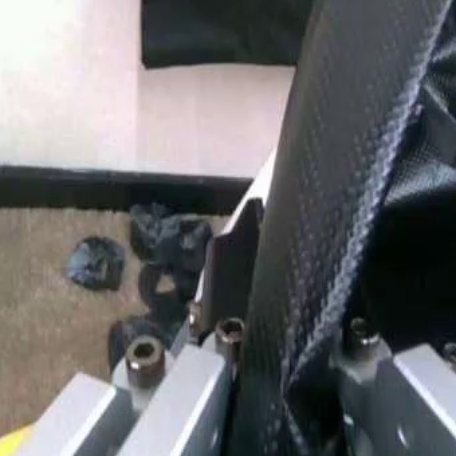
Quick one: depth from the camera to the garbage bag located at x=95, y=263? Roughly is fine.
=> 50 cm
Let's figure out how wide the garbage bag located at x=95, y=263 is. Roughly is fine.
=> 6 cm
